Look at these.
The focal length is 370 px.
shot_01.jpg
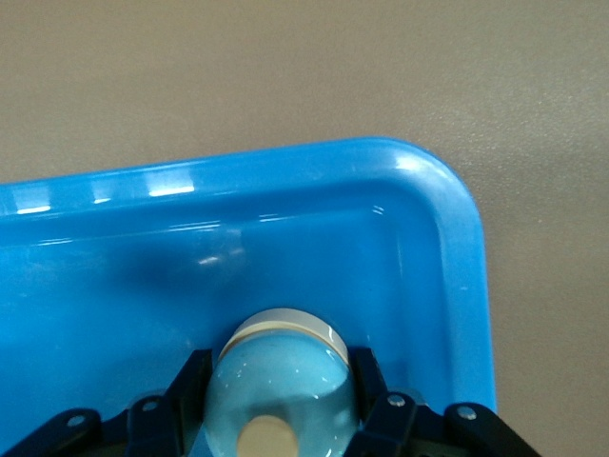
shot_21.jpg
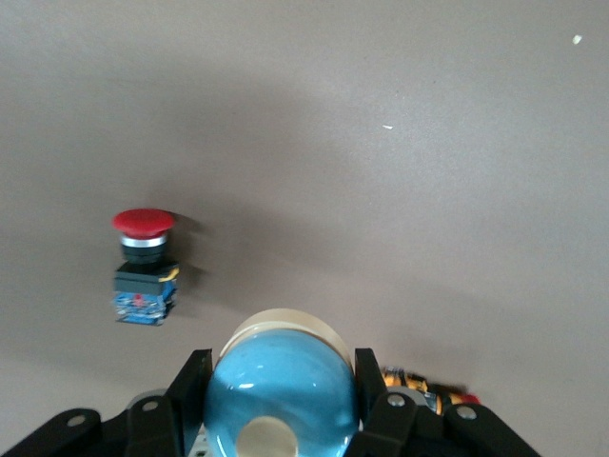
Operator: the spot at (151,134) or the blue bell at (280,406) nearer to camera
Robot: blue bell at (280,406)
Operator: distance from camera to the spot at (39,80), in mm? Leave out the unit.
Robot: 246
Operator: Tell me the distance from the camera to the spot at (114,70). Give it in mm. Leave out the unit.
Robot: 243
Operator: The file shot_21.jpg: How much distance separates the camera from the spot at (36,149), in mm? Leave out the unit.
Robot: 258
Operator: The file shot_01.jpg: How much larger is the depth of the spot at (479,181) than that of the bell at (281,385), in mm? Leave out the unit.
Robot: 27
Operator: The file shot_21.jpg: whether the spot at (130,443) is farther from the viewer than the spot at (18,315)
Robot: no
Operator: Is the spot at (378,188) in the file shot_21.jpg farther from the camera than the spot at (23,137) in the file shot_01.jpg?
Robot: yes
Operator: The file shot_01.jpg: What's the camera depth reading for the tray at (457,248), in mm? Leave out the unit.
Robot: 120
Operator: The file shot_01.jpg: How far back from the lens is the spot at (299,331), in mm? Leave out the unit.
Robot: 138
